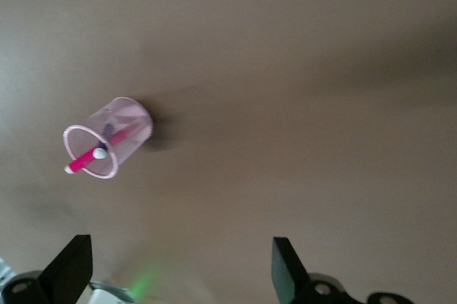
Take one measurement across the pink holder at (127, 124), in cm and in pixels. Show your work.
Physical size ≈ 8.0 cm
Edges: (90, 115), (120, 164)
Size in pixels = √((120 - 90)² + (164 - 115)²) = 57 px
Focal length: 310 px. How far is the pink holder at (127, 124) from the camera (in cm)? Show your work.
Depth = focal length × physical size / size in pixels = 310 × 8.0 / 57 = 43.5 cm
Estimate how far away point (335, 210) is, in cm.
42.4
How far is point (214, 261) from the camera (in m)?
0.62
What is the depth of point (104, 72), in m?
0.47
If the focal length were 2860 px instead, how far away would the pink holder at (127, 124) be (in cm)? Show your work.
Depth = focal length × physical size / size in pixels = 2860 × 8.0 / 57 = 401.4 cm
